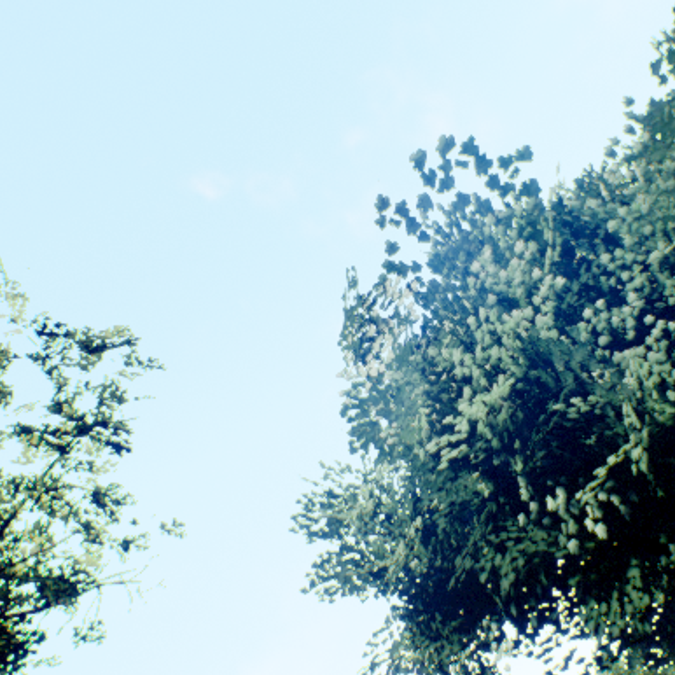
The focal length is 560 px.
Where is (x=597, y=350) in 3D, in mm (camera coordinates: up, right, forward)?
(-175, 3381, 6832)

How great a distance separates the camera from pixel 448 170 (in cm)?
947

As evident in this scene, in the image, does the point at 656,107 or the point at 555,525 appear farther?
the point at 555,525

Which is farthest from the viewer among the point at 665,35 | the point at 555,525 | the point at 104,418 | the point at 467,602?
the point at 665,35

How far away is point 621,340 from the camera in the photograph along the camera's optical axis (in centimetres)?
863

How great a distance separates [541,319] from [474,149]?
327 centimetres

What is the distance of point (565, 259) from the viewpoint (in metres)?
8.40

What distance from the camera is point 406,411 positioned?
26.9ft

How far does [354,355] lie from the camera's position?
1133 cm

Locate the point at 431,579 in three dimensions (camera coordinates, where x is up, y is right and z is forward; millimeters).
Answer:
(-4721, 1893, 10906)

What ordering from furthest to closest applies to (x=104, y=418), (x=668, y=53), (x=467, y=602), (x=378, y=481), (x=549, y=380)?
(x=104, y=418) → (x=378, y=481) → (x=467, y=602) → (x=549, y=380) → (x=668, y=53)

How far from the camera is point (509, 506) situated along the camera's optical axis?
332 inches

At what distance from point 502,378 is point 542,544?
2.45 metres

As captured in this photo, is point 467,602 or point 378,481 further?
point 378,481

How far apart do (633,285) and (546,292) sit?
3.76 feet

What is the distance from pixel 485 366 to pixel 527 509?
2889mm

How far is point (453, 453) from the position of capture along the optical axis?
7.30m

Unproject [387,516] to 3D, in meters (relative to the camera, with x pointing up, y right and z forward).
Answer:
(-3.75, 1.12, 11.80)

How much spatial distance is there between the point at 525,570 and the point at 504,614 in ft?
5.63

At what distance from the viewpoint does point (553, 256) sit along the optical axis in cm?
863

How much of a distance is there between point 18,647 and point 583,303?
15.9 m

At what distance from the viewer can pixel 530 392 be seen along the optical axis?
7093mm
